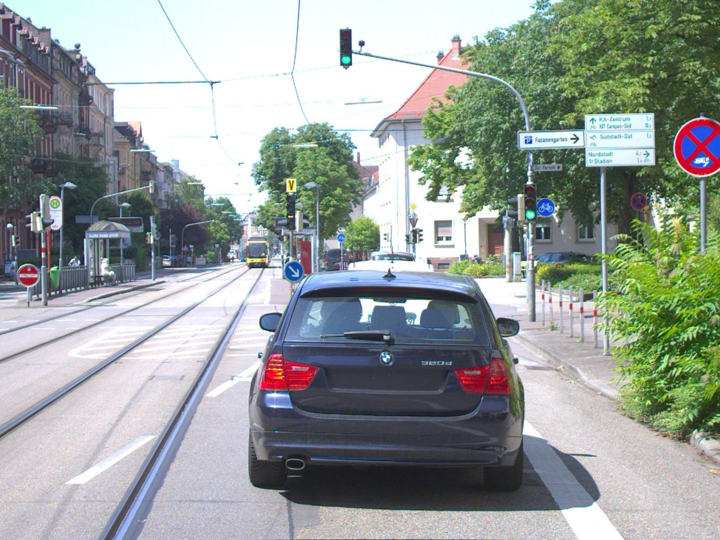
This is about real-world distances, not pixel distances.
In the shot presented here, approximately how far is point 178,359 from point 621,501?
12.8 metres

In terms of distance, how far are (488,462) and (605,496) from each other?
145cm

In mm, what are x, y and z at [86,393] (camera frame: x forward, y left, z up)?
(16795, 2969, -1336)

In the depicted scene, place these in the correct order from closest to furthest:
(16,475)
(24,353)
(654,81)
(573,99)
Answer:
(16,475) < (24,353) < (654,81) < (573,99)

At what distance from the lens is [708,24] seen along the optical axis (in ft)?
128

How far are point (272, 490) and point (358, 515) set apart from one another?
731mm

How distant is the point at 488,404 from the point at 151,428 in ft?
16.5

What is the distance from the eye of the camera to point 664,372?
14.4m

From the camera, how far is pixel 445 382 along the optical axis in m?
9.05

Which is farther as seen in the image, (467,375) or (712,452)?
(712,452)

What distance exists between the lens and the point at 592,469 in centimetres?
1145

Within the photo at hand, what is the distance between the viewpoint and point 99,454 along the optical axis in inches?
461

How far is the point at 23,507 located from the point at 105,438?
3423 mm

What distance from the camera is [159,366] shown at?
21.0 meters

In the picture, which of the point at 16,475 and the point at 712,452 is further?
the point at 712,452

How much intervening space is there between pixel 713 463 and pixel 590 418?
9.90 ft

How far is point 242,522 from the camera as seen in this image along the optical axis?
8.80 m

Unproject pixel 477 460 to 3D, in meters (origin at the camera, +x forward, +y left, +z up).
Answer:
(8.96, -0.68, -1.10)

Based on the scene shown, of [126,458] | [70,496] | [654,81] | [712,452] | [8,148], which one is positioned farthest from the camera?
[8,148]

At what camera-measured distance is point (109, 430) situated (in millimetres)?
13325

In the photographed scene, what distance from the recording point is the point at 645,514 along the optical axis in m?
9.48

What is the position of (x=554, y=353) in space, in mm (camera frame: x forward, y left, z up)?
(25009, -3160, -1357)

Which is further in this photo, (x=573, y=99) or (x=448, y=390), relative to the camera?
(x=573, y=99)
